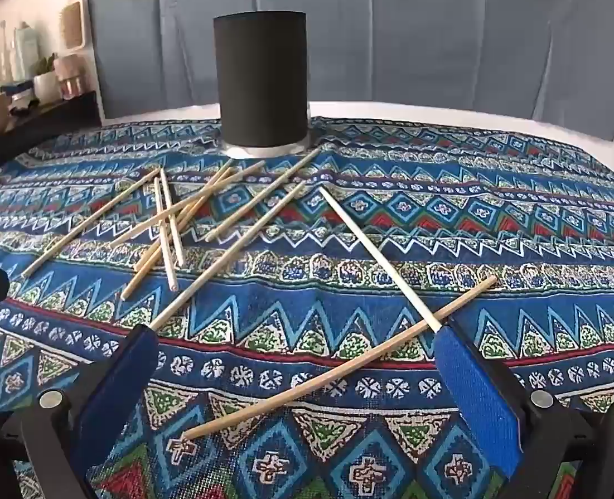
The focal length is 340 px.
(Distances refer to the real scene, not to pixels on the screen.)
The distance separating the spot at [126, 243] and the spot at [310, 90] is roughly 474 mm.
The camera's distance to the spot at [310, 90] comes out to 581 mm.
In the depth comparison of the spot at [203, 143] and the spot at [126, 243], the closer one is the spot at [126, 243].
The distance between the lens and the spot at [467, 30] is 473 mm.
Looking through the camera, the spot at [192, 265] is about 216 mm away.
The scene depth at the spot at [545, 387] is 131 mm.
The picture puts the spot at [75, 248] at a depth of 230 mm.
